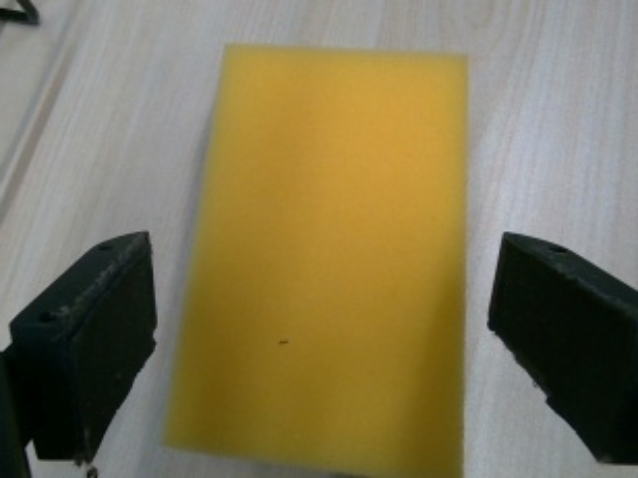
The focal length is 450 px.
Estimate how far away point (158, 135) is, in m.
0.162
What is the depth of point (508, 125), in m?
0.154
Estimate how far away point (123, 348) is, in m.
0.079
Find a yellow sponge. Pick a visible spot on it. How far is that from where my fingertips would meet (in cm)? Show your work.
Where the fingertips would meet: pixel (322, 259), depth: about 11.4 cm
Yellow sponge: pixel (317, 385), depth: about 10.4 cm
Ahead = object depth - fingertip depth = 10.4 - 11.4 = -1.0 cm
Right of the fingertips: about -0.2 cm
Down from the fingertips: about 2.9 cm
Straight-line distance = sqrt(ahead^2 + right^2 + down^2) = sqrt((-1.0)^2 + (-0.2)^2 + 2.9^2) = 3.1 cm
